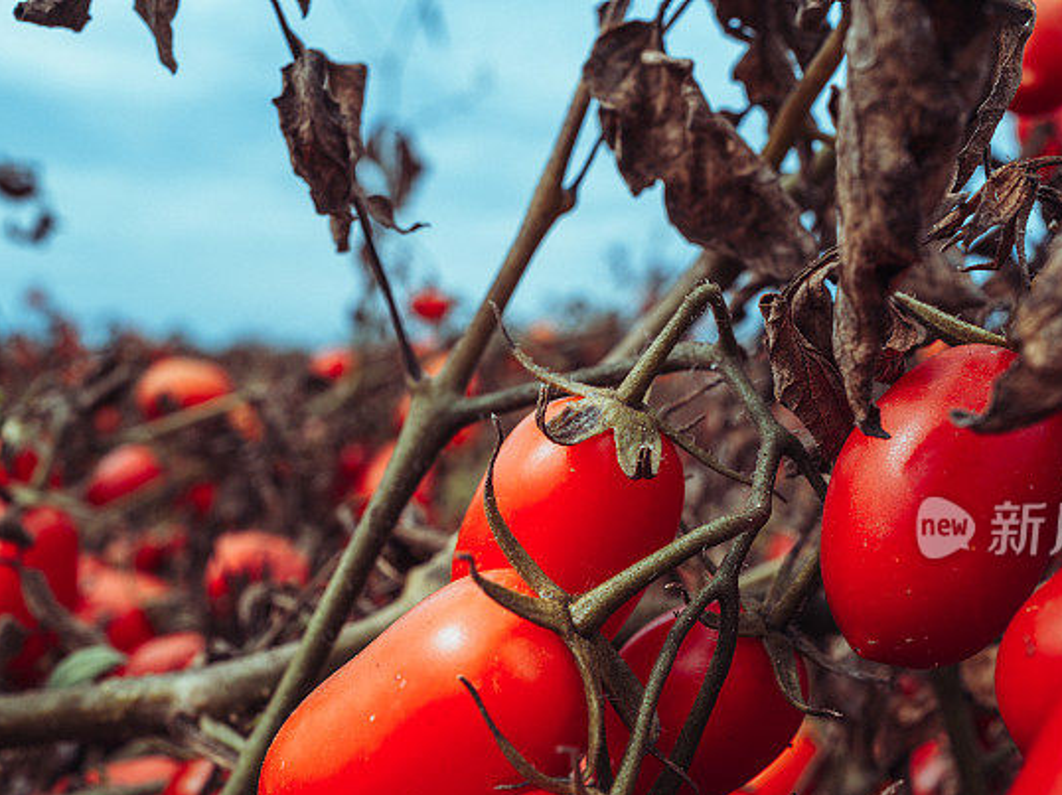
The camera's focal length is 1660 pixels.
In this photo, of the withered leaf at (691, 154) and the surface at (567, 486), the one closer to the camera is the surface at (567, 486).
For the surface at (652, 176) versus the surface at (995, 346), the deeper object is the surface at (652, 176).
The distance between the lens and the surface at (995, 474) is 28 centimetres.
